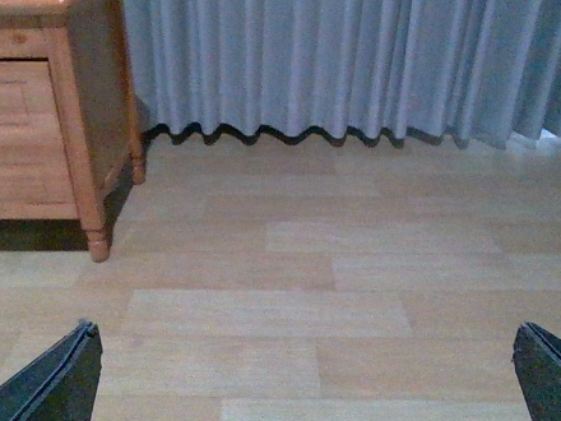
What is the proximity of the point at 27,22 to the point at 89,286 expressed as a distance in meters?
0.481

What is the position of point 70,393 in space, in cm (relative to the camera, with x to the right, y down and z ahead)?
(-3.6, 3.1, 8.4)

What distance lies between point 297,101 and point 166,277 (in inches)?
27.44

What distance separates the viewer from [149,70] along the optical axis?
1411mm

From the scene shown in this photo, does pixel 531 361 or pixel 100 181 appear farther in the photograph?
pixel 100 181

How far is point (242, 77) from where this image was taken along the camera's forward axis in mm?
1442

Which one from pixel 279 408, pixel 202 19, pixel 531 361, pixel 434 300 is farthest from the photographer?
pixel 202 19

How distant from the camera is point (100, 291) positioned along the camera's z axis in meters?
0.957

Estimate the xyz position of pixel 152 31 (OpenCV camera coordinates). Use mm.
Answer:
(-344, -480, 1363)

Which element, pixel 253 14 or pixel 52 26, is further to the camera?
pixel 253 14

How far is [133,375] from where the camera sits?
2.559 feet

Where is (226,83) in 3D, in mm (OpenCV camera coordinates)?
(-154, -358, 1444)

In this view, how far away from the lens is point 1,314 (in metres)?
0.887

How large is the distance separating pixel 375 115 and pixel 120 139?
2.402 feet

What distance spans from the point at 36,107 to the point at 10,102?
0.043 metres

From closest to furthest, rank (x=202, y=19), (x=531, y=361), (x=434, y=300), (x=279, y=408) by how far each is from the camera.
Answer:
(x=531, y=361) → (x=279, y=408) → (x=434, y=300) → (x=202, y=19)

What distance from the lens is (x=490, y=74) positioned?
1.428m

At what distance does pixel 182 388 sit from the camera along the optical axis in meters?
0.760

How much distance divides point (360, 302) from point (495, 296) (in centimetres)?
25.8

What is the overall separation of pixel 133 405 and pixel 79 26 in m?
0.645

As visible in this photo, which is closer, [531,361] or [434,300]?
[531,361]

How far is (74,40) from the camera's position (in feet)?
2.832

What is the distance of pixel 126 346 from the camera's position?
83.5 cm
